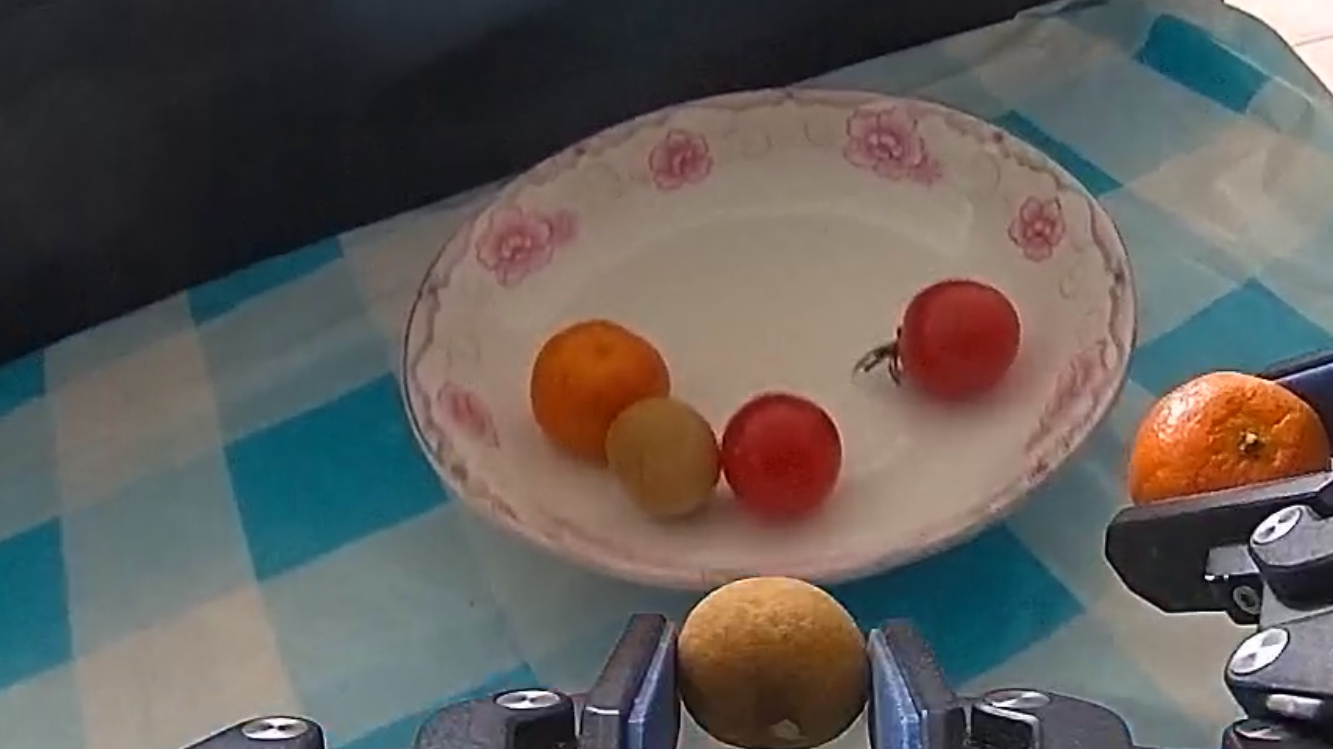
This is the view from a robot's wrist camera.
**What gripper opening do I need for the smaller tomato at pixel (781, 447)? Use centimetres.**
2.6

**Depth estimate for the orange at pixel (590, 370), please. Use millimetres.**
265

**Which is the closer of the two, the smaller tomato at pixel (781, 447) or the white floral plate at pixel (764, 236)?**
smaller tomato

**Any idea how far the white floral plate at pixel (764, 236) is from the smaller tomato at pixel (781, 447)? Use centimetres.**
9.8

